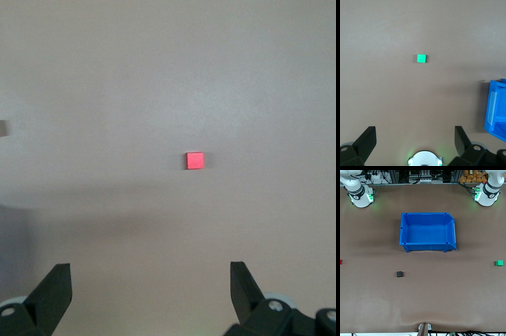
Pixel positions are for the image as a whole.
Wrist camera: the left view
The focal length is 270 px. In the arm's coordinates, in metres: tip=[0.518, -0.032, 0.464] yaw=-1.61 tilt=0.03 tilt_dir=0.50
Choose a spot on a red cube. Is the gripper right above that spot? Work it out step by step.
Red cube: pixel (195, 159)
Where the gripper would land: (165, 176)
Offset right in the image: about 0.068 m
Offset up in the image: about 0.039 m
Image right, in the arm's axes = (cos(yaw), sin(yaw)) = (cos(-1.61), sin(-1.61)) = (-0.039, -0.999)
Image up, in the arm's axes = (-sin(yaw), cos(yaw)) = (0.999, -0.039)
Move = offset right * image right + offset up * image up = 0.068 * (-0.039, -0.999) + 0.039 * (0.999, -0.039) = (0.036, -0.069) m
Target = tip + move = (0.518, -0.032) + (0.036, -0.069) = (0.554, -0.101) m
Length of the move = sqrt(0.036^2 + (-0.069)^2) = 0.078 m
Lined up (within 0.02 m)? 0.078 >= 0.02, so no
